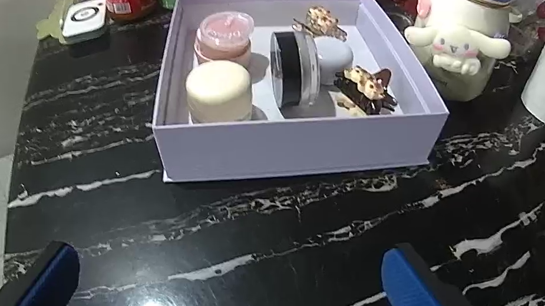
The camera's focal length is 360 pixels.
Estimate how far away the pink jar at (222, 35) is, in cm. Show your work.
True size ~ 5.3 cm
Edges: (196, 37), (252, 34)
Size in the image = sqrt((252 - 196)**2 + (37 - 34)**2) = 56 px
Distance from the camera = focal length * true size / size in the image = 360 * 5.3 / 56 = 34.1 cm
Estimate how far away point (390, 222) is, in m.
0.25
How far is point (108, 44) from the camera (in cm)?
43.4
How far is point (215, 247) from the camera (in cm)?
24.4
